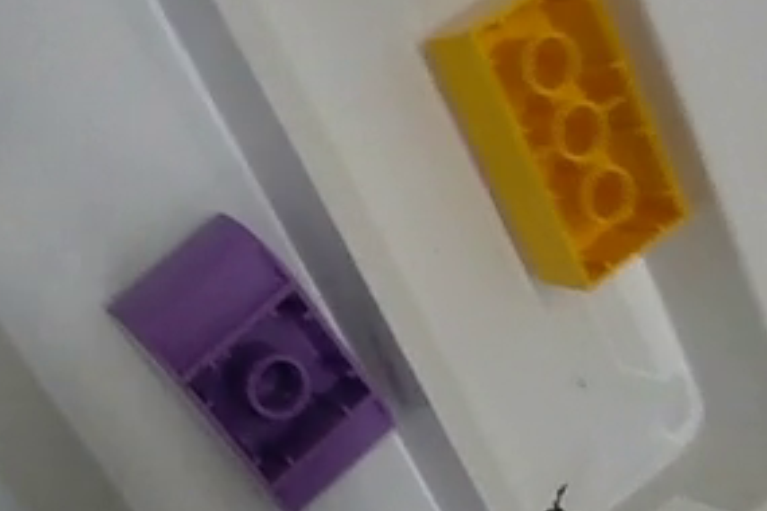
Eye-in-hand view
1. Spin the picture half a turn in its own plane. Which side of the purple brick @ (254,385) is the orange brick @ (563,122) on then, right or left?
Left.
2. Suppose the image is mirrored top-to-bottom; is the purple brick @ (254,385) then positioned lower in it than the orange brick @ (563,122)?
No.
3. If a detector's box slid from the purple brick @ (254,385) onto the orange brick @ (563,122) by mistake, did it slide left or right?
Right.
